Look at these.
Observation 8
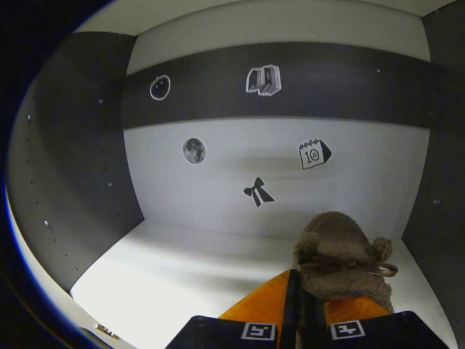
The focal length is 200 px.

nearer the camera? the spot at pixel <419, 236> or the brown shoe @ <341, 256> brown shoe @ <341, 256>
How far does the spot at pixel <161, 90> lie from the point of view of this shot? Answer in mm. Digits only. 284
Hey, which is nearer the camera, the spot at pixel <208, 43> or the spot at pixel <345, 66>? spot at pixel <345, 66>
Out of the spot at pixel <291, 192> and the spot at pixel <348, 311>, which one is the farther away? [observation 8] spot at pixel <291, 192>
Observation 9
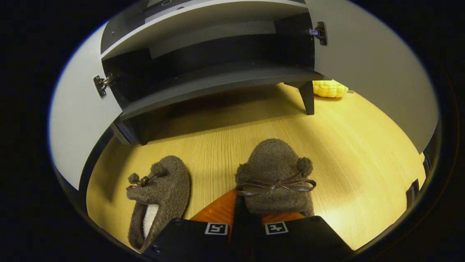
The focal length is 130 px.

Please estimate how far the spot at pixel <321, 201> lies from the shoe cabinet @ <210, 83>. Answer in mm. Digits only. 298
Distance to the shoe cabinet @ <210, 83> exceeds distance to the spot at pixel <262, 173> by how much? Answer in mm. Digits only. 110
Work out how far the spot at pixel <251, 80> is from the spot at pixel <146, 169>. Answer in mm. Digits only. 312
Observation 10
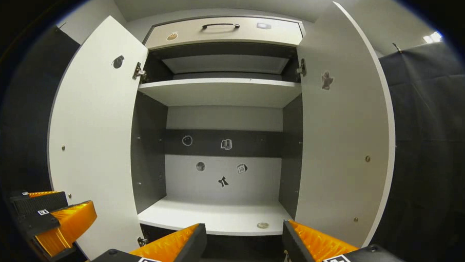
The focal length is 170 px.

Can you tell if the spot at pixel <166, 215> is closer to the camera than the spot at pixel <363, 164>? No
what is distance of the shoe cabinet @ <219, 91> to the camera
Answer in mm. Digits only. 506
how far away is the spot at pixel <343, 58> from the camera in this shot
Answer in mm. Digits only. 207
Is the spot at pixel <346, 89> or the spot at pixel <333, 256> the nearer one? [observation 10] spot at pixel <333, 256>
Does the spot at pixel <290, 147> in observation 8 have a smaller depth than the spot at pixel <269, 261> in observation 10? Yes
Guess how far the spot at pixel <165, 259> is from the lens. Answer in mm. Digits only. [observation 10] 70
